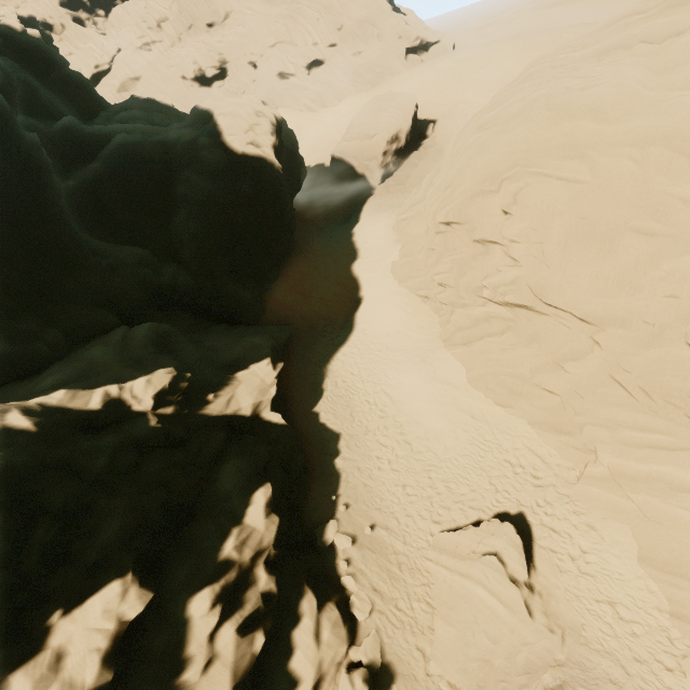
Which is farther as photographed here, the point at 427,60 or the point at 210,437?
the point at 427,60

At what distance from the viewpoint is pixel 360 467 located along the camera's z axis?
54.0 feet

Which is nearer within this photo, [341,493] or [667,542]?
[667,542]

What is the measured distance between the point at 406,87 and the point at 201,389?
159 ft

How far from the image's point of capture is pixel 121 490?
11.0 meters

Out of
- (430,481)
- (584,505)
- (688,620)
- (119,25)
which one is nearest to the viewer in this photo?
(688,620)

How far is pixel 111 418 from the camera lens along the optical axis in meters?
13.0

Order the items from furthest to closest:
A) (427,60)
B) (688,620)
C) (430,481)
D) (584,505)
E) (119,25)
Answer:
(119,25), (427,60), (430,481), (584,505), (688,620)

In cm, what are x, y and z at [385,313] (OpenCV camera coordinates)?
(263, -207, 2245)

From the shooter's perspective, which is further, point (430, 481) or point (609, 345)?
point (430, 481)

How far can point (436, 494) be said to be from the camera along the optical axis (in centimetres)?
1466

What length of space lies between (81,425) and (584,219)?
18.6m

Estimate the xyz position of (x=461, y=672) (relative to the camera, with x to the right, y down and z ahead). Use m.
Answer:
(3.50, 9.80, 10.33)

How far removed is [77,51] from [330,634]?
85.2 metres

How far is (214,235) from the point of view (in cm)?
2420

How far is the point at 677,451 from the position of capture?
10.8 m

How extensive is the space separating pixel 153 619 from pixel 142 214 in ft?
83.1

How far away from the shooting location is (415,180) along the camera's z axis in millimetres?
34219

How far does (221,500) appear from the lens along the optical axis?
12.7m

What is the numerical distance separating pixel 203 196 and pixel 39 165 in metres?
8.55

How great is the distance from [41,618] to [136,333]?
12341mm

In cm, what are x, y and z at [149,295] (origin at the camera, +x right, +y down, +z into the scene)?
(-1266, -317, 2233)

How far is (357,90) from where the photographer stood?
164 feet
